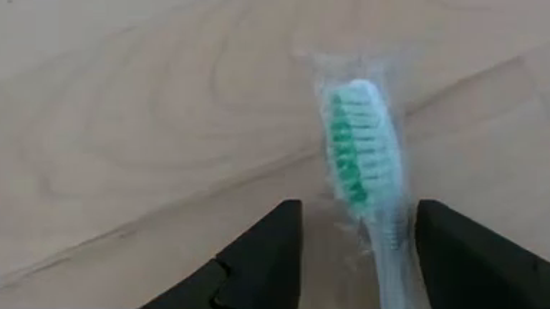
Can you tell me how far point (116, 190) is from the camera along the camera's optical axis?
0.101 meters

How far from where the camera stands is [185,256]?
9.8 cm

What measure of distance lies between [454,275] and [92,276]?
0.236ft

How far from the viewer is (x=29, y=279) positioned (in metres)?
0.101

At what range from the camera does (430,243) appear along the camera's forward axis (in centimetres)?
9.1

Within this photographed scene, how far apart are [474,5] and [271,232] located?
6.5cm

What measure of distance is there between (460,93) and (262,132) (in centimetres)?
4.3

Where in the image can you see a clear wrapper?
(357, 145)

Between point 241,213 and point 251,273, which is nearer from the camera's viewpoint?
point 251,273

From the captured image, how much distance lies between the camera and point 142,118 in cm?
10.1

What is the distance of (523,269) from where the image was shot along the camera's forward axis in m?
0.068

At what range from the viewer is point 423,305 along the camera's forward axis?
8.8 cm

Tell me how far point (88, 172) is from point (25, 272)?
0.94 inches

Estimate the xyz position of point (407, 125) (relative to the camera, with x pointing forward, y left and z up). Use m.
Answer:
(0.096, -0.028, 0.006)

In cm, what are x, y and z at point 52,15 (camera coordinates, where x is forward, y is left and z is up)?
(10.5, 4.9, 3.1)

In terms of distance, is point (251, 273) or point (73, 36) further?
point (73, 36)

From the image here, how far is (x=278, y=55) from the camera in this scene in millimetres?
100

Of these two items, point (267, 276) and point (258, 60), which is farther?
point (258, 60)
